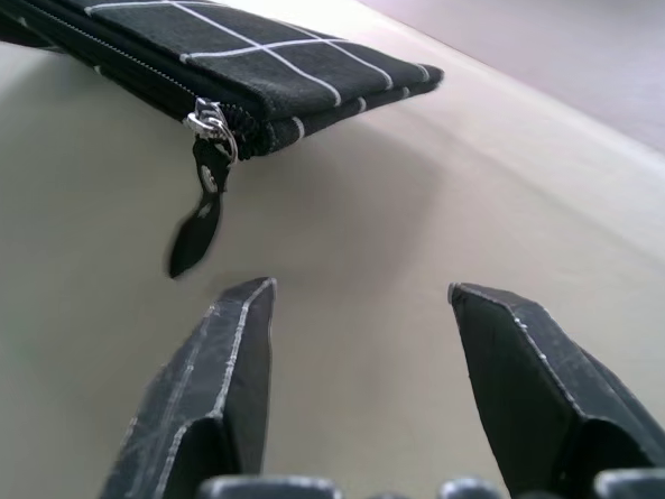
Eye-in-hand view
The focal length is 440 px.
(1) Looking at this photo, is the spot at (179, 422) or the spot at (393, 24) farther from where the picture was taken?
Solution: The spot at (393, 24).
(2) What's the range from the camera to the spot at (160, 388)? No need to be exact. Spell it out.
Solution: Six centimetres.
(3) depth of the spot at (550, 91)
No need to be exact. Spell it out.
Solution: Twenty centimetres.
